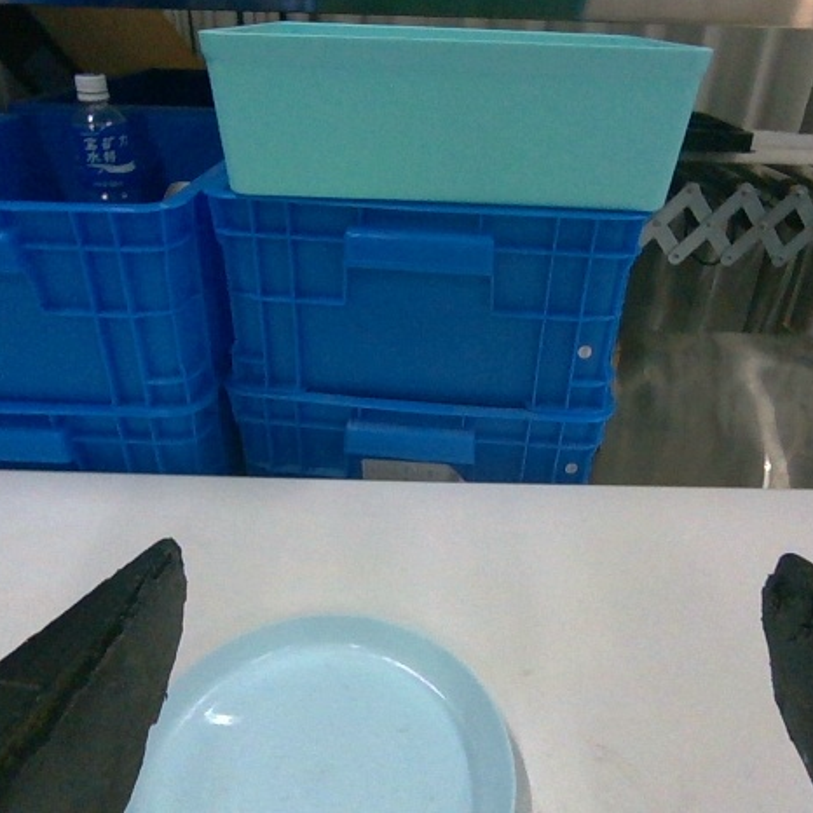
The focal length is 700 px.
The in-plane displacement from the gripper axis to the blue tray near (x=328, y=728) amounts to 5 centimeters left and 25 centimeters down.
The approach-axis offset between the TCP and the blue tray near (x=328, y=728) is 15 centimeters.
